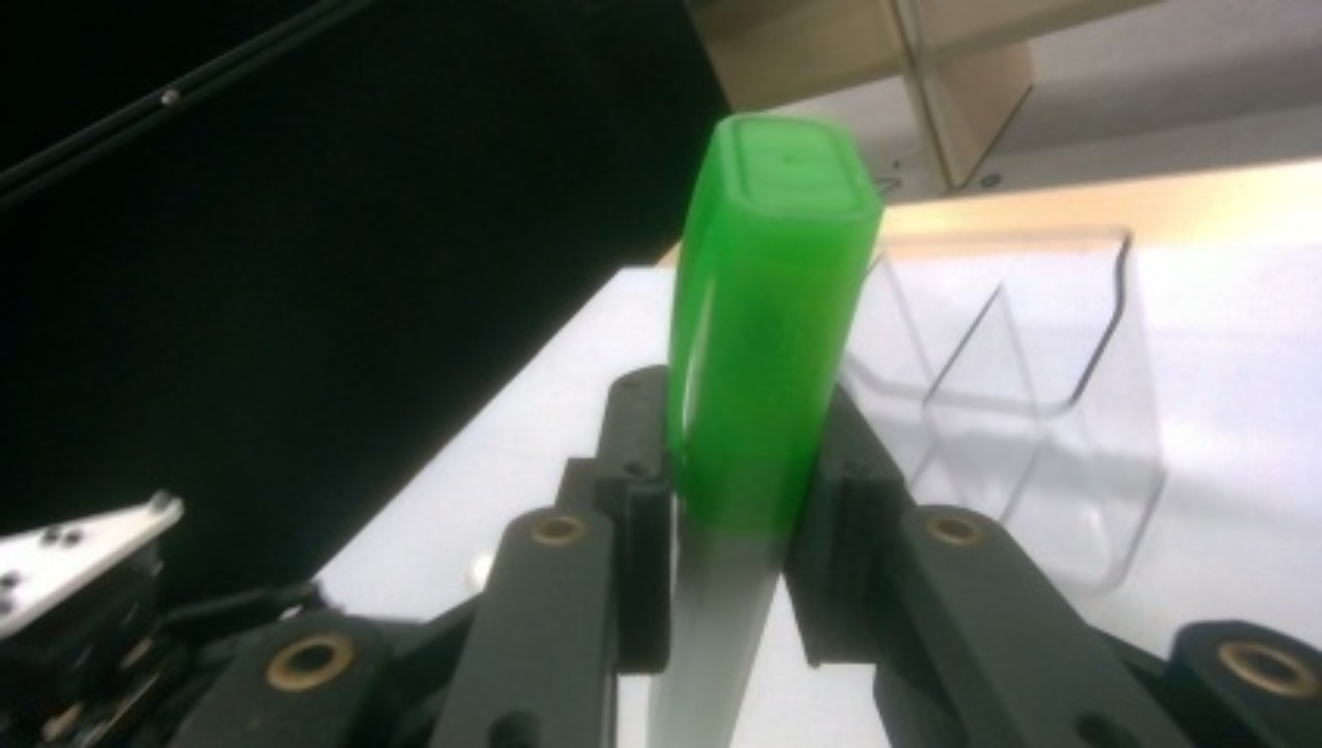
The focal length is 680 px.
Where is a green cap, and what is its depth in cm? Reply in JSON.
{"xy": [787, 204], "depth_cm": 6.3}
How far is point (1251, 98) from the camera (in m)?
1.453
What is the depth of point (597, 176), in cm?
139.8
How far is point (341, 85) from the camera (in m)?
1.103
